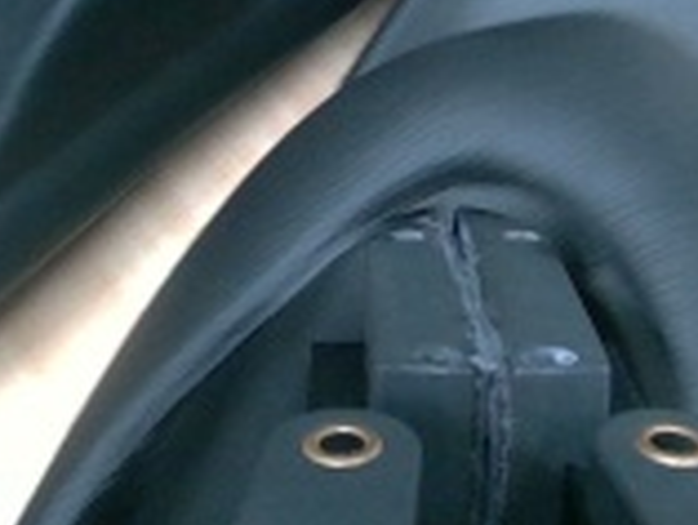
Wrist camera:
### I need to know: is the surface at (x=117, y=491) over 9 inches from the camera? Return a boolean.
false

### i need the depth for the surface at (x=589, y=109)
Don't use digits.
four inches

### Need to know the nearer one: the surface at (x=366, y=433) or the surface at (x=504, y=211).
the surface at (x=366, y=433)

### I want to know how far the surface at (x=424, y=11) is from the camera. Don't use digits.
six inches

